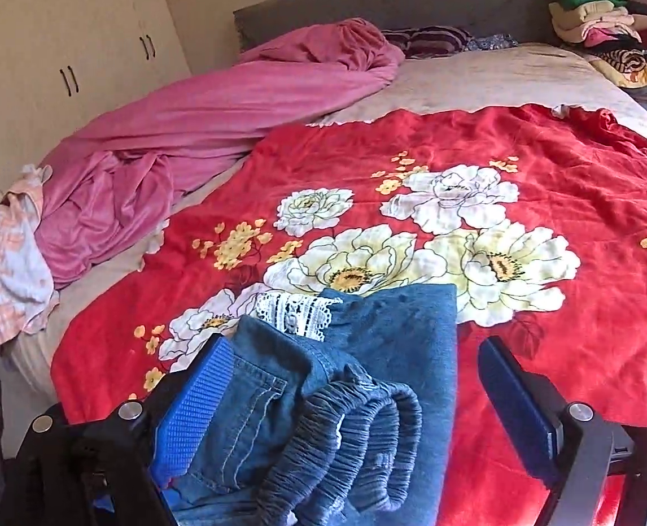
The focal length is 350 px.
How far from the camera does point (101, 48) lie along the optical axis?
5.833 ft

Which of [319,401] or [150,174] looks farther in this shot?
[150,174]

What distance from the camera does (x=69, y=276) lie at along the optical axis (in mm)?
606

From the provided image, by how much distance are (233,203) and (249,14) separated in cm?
223.0

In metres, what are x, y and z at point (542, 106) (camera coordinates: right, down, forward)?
(0.426, -0.307, 0.532)

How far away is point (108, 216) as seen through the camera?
662mm

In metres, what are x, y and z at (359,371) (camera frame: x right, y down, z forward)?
(0.021, 0.067, 0.207)

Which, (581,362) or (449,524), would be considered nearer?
(449,524)

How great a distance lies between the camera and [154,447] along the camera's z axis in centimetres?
6.9

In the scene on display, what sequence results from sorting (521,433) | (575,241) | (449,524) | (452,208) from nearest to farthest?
(521,433), (449,524), (575,241), (452,208)

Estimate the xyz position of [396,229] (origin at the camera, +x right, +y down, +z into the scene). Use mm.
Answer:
(82, -38, 383)

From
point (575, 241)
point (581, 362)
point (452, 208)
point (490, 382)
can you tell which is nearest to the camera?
point (490, 382)

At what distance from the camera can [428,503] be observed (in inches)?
6.52

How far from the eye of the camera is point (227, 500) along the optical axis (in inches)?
7.00

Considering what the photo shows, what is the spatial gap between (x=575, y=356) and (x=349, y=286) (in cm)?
21.6

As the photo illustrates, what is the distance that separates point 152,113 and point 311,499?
0.839 meters

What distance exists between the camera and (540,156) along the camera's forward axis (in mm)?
424

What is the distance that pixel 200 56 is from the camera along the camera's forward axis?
2.449 meters

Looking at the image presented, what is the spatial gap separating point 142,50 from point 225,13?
0.727 m

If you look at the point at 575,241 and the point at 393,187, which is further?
the point at 393,187

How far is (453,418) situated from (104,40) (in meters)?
2.897

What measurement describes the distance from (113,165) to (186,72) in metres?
2.478

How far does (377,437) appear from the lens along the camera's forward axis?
0.607 ft
